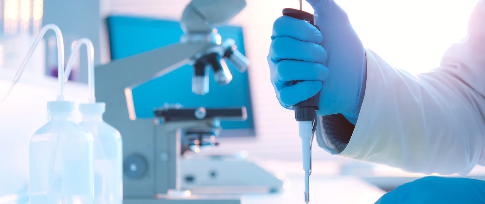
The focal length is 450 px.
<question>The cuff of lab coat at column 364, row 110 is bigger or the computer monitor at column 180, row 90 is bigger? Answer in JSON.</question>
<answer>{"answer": "computer monitor"}</answer>
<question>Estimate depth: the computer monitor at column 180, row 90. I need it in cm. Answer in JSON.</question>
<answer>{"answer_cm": 126.2}</answer>
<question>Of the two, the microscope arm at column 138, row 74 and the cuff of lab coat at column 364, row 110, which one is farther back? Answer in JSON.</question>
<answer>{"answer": "microscope arm"}</answer>
